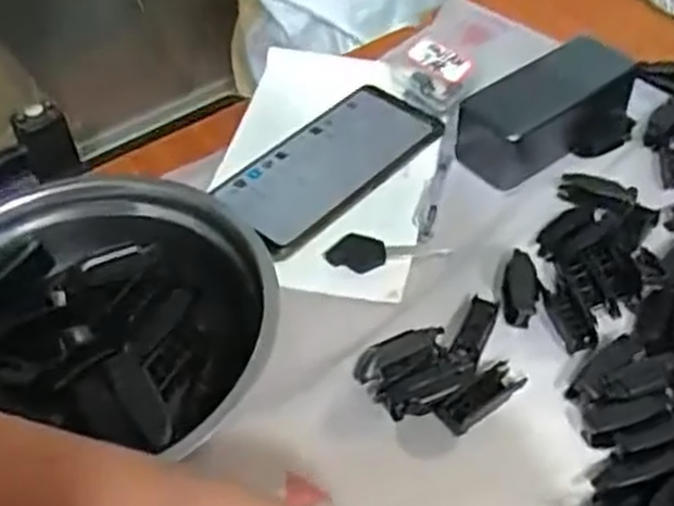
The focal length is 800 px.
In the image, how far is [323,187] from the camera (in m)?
0.532

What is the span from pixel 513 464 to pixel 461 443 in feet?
0.093

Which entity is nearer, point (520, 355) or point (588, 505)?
point (588, 505)

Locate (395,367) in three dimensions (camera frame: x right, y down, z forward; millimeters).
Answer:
(32, 63, 435)

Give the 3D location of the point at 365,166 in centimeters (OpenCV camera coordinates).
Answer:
(1.9, -5.8, 53.8)

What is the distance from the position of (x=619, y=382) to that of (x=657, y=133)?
217mm

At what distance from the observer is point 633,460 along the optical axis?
0.391m

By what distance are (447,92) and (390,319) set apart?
0.202 meters

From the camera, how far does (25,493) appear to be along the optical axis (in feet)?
0.781

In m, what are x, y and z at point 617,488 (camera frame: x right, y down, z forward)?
(0.135, 0.113, 0.381)

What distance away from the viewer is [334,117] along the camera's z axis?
22.47 inches

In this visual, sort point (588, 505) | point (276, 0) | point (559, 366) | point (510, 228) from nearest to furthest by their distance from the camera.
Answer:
point (588, 505)
point (559, 366)
point (510, 228)
point (276, 0)

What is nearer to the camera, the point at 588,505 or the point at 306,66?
the point at 588,505

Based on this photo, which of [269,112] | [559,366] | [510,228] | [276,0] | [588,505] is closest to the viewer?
[588,505]

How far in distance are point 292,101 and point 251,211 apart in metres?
0.102

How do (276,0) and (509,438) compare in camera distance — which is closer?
(509,438)

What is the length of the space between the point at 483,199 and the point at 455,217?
26 millimetres

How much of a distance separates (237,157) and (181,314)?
141mm

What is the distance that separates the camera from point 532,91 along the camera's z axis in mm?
534

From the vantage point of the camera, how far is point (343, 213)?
0.516 metres

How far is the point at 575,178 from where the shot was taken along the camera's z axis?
52.3cm

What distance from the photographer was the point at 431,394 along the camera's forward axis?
16.57 inches

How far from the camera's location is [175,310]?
44.4 cm
